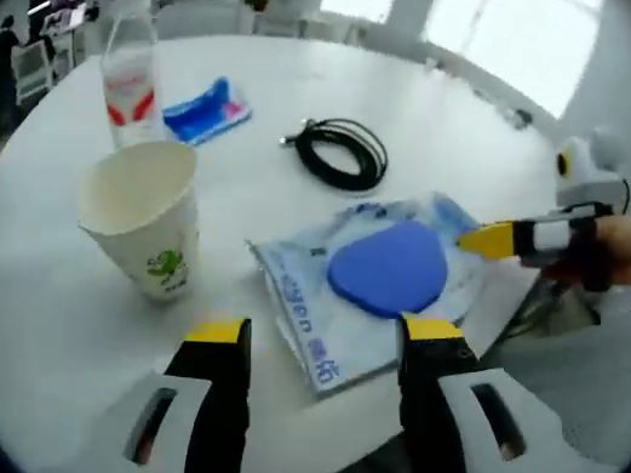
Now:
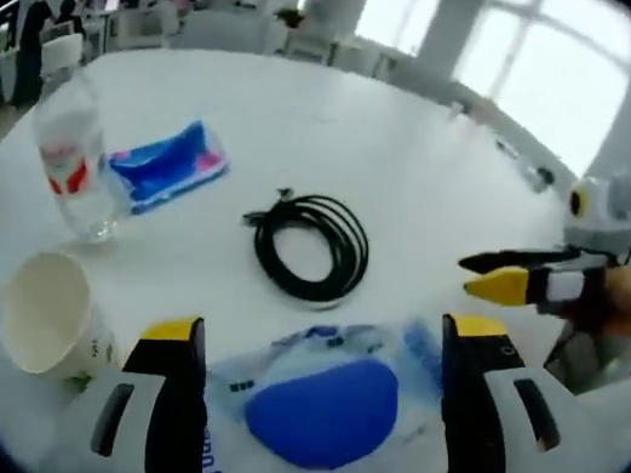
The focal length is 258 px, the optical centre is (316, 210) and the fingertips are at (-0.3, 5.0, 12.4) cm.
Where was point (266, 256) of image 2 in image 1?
[310, 160]
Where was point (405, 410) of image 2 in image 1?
[453, 261]
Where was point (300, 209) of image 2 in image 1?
[325, 130]
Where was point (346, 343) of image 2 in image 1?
[389, 214]
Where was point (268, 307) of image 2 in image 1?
[320, 196]
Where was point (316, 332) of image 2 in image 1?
[364, 208]
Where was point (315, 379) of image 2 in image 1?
[374, 238]
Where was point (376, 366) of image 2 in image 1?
[418, 227]
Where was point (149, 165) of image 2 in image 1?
[187, 114]
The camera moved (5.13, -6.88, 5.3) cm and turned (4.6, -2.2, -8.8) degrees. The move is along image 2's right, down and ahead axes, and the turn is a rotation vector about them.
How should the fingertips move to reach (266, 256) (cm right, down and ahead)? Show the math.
Same point in image 1: (310, 160)
Lens distortion: small
Corrected for the turn = (310, 160) rotated by (-4.6, 2.2, 8.8) degrees = (326, 182)
Disparity in y = 182 - 256 = -74 px
Pixels from centre = 182 - 210 = -28 px
Depth = (focal length · move down - pixels from centre · move ahead) / disparity = (258 · (-6.88) - (-28) · 5.3) / (-74) = (-1775.04 - (-148.4)) / (-74) = -1626.64 / (-74) = 22.0 cm
Right of the camera = (x - centre x) · depth / focal length = (266 - 316) · 22.0 / 258 = -4.3 cm
Down from the camera = (y - centre y) · depth / focal length = (256 - 210) · 22.0 / 258 = 3.9 cm
Offset = (right, down, depth) - fingertips = (-4.3, 3.9, 22.0) - (-0.3, 5.0, 12.4) = (-4.0, -1.1, 9.6) cm
Is that point where the fingertips would close? no
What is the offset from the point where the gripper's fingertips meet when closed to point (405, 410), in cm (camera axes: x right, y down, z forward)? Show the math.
Same point in image 1: (453, 261)
Lens distortion: too large to triangulate
Estimated depth ≈ 15.1 cm
Right of the camera ≈ 7.1 cm
Down from the camera ≈ 16.0 cm
Offset = (right, down, depth) - fingertips = (7.1, 16.0, 15.1) - (-0.3, 5.0, 12.4) = (7.4, 11.0, 2.7) cm
Is that point where the fingertips would close? no
